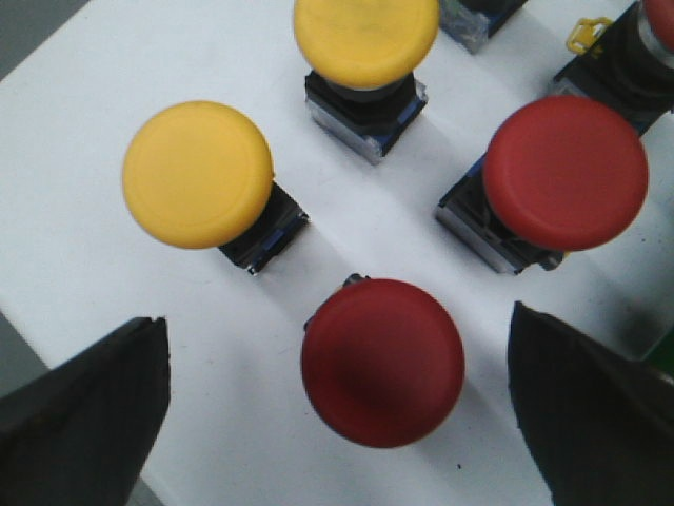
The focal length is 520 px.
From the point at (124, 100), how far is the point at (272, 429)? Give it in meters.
0.14 m
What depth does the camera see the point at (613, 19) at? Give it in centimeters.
21 cm
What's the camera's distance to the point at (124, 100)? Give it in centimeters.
21 cm
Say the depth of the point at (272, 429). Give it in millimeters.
191 mm
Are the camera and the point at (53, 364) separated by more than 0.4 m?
No
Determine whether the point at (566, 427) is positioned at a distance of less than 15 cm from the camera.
Yes
